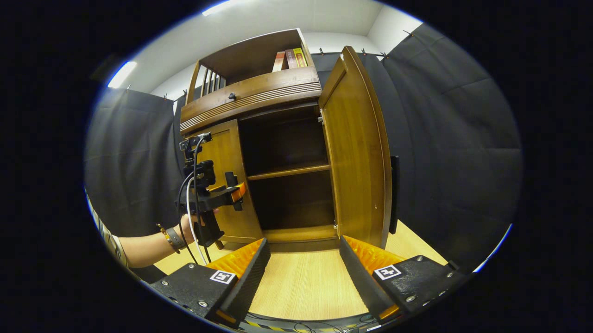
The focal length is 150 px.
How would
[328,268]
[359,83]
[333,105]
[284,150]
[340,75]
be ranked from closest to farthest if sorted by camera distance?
[359,83], [340,75], [333,105], [328,268], [284,150]

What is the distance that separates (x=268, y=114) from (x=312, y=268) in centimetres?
61.7

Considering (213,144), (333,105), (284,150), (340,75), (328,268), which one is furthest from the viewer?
(284,150)

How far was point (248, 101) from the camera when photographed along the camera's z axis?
16.73 inches

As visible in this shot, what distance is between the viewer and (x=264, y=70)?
30.97 inches

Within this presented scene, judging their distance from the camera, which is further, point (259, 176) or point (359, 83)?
point (259, 176)

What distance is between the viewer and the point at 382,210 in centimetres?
14.4

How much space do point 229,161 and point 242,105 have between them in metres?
0.221

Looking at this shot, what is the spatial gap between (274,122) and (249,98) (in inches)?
7.99

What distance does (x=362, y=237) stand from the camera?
21.9cm

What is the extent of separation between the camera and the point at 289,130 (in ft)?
2.590

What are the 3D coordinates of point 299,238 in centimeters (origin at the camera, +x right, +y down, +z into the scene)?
(0.5, 30.1, 51.5)

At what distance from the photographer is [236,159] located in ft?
1.549

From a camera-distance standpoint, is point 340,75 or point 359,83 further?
point 340,75

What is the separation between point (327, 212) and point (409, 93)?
1105 mm

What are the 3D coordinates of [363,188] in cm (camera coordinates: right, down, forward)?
(9.8, 3.0, 20.4)

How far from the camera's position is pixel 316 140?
78.3 cm

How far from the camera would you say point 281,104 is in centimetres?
42.7

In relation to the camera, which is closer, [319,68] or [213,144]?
[213,144]

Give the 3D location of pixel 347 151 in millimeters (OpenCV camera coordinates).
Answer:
(92, -38, 262)

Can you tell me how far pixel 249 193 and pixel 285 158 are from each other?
0.380m

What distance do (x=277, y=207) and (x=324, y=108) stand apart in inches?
26.59

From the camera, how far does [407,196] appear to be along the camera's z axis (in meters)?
0.866
